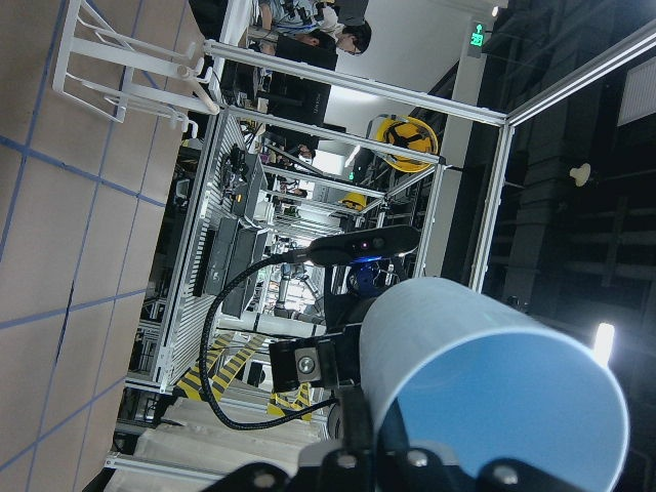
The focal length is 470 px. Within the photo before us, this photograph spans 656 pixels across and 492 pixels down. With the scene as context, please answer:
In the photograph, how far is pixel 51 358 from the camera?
0.85 m

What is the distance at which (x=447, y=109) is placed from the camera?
3.907 feet

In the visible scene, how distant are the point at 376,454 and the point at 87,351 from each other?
3.434 ft

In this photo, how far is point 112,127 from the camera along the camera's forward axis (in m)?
0.88

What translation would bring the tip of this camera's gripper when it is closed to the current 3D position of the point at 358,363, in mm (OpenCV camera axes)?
(2, 6, 100)

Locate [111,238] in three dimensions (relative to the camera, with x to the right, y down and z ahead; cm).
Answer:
(-46.7, -1.4, 100.0)

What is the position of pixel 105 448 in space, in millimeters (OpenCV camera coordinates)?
(-616, 551, 1281)

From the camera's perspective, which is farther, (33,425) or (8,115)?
(33,425)

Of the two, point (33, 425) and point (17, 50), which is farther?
point (33, 425)

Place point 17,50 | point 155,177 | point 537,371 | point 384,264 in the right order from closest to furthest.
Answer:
point 537,371
point 384,264
point 17,50
point 155,177

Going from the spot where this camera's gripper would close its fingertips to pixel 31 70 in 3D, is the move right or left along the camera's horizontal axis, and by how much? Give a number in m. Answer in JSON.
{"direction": "left", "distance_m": 0.392}

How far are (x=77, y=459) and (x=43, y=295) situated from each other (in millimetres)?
536

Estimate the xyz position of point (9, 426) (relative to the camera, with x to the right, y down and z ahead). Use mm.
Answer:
(-518, 292, 755)

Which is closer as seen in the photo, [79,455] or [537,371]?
[537,371]

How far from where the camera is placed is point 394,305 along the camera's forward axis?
0.600 ft

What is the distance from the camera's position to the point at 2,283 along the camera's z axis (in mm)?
646

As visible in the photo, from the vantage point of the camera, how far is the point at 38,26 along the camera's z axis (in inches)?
23.16

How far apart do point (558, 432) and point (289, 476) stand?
0.12 m

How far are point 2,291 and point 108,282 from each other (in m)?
0.39

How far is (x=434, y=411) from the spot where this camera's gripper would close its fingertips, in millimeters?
70

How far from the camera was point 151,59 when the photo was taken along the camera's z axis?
721mm

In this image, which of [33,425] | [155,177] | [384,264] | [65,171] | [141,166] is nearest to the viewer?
[384,264]

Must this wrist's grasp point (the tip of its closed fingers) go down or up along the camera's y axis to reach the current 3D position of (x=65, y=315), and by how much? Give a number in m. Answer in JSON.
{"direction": "down", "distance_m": 0.069}

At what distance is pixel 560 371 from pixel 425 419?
2.62 inches

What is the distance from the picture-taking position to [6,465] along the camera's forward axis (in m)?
0.77

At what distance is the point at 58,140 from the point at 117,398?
0.84 m

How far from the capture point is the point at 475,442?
0.20 meters
